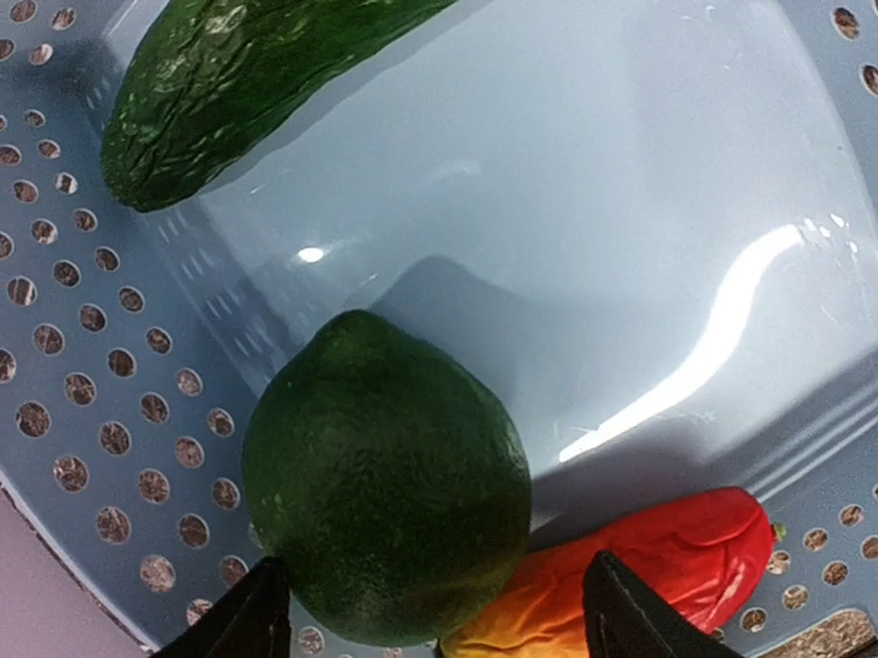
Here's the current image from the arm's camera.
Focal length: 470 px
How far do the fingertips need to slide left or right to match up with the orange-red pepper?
6.7 centimetres to the right
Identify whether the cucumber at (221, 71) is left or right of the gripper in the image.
Left
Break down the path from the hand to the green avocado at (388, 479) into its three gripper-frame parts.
0.9 centimetres to the left, then 3.1 centimetres up, then 0.1 centimetres back
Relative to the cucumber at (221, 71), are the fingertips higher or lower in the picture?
Lower
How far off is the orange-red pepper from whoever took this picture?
9.6 centimetres
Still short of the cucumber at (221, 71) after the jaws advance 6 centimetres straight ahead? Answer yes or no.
No
